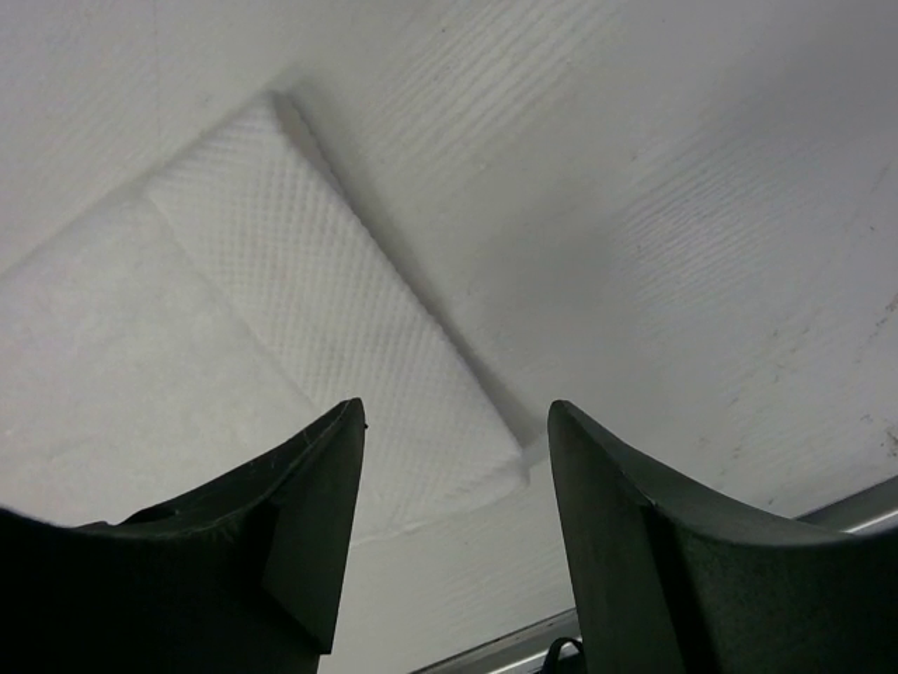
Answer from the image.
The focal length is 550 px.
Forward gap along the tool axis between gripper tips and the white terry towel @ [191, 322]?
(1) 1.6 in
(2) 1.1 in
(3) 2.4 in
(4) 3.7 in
(4)

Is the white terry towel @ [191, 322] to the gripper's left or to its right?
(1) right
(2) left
(2)

